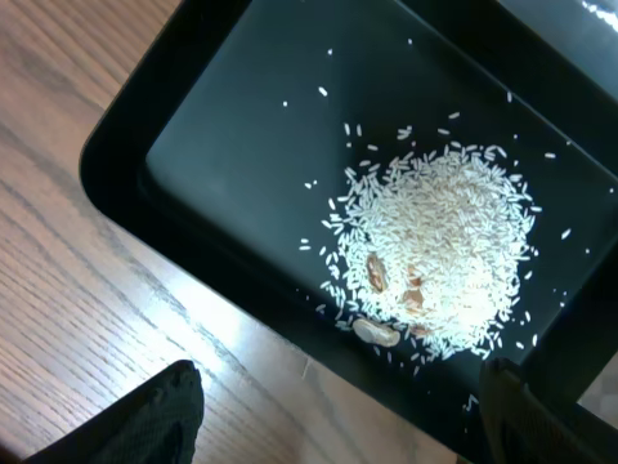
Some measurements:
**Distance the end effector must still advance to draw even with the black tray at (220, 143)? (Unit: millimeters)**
Around 155 millimeters forward.

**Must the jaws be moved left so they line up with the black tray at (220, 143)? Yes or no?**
yes

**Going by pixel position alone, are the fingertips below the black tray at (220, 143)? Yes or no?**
Yes.

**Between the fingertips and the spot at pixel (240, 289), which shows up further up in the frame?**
The spot at pixel (240, 289) is further up in the frame.

